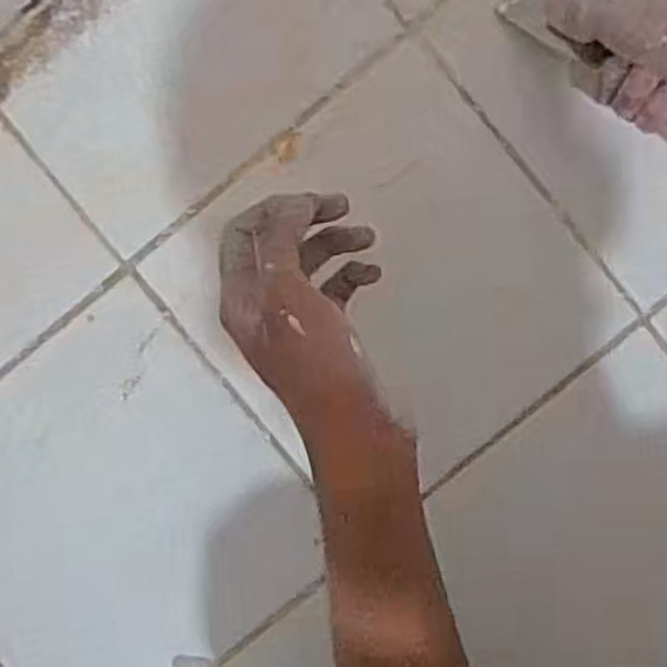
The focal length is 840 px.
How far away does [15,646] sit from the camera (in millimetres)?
461

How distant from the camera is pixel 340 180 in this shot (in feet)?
1.496

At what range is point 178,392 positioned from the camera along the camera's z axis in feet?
1.521

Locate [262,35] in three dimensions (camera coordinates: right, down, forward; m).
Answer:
(-0.037, -0.158, 0.466)

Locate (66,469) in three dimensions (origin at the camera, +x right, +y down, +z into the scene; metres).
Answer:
(-0.147, 0.075, 0.463)

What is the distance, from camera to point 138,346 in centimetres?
45.9

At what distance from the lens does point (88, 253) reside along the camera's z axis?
47.1cm

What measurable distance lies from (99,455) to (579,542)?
0.269 meters

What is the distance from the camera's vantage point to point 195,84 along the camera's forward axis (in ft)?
1.532

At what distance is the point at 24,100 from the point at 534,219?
282 millimetres

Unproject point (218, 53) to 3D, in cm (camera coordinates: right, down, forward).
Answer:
(-6.1, -14.9, 46.6)

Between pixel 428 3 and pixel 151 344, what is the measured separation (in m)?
0.236

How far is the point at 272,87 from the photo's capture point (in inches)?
18.33

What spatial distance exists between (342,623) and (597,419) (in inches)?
7.62

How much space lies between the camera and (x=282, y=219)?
34.7 centimetres

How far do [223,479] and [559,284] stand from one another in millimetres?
216

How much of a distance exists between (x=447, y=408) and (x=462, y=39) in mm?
197

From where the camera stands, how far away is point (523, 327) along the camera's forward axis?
46.0 centimetres
